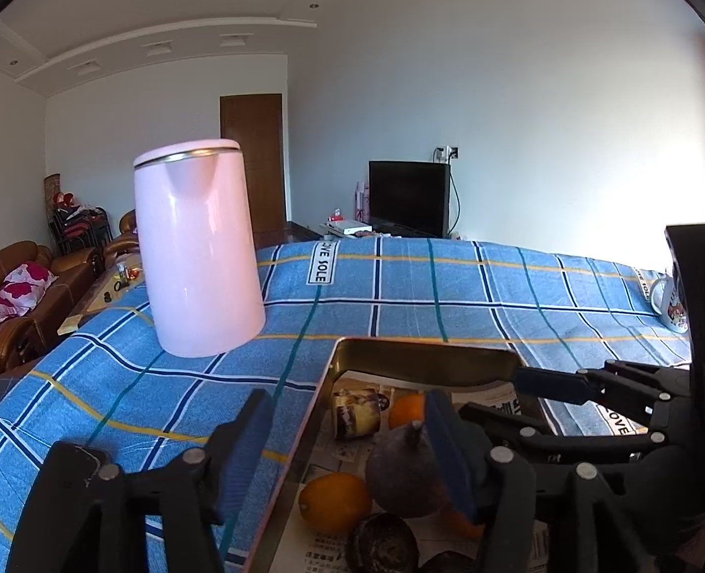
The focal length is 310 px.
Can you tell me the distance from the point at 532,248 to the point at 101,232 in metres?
4.147

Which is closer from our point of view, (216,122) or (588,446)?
(588,446)

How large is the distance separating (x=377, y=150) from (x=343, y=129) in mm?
635

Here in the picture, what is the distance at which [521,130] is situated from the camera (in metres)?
1.210

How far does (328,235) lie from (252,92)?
2.827m

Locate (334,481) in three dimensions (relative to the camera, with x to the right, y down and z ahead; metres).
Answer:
(-0.009, 0.098, 0.133)

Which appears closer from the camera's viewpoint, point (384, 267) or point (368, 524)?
point (368, 524)

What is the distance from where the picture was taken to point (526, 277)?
41.8cm

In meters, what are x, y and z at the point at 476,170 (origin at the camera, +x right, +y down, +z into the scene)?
(0.688, -0.657, 1.535)

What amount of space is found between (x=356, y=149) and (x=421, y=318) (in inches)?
101.02

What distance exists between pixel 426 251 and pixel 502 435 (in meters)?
0.356

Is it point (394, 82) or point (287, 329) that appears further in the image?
point (394, 82)

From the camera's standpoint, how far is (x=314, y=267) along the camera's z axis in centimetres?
43.8

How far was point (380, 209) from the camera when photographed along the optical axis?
214.8 centimetres

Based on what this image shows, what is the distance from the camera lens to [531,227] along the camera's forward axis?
1.317 m

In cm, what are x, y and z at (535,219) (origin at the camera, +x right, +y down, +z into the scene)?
(88.4, -34.5, 128.6)

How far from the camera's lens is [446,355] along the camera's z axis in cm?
23.5

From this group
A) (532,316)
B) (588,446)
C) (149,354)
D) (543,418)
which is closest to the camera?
(588,446)

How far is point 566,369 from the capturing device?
26.1 cm

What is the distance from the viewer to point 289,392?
0.243 metres

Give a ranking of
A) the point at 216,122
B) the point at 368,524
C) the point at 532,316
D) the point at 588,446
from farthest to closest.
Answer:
the point at 216,122
the point at 532,316
the point at 368,524
the point at 588,446

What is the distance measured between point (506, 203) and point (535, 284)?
1.209 m

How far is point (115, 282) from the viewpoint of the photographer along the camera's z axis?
4.609 feet
